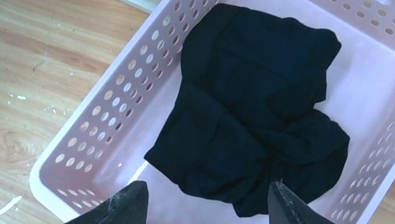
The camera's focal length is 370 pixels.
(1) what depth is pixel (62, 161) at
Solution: 28.1 centimeters
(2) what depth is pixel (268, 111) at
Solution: 27.7 centimeters
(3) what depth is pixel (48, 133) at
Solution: 36.0 centimeters
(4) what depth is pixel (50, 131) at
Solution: 36.0 centimeters
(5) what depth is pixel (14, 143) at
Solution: 36.1 centimeters
